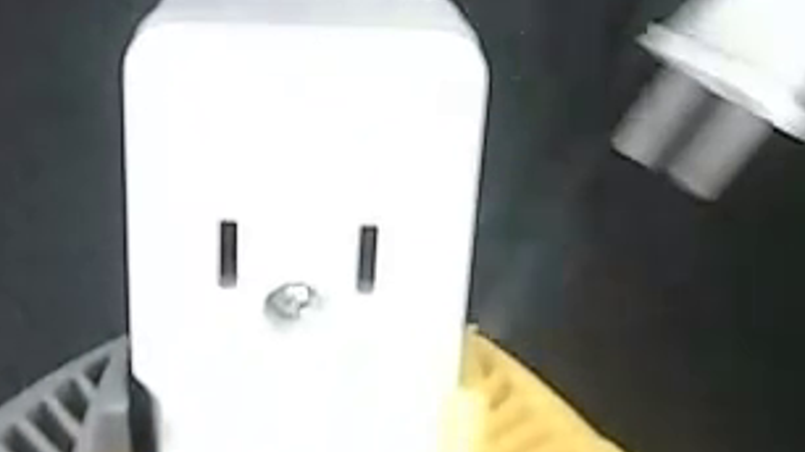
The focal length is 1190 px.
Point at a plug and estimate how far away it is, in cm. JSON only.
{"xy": [340, 195], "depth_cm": 11.5}
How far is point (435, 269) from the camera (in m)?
0.12
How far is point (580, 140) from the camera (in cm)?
19.0
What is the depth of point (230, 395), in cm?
12.3
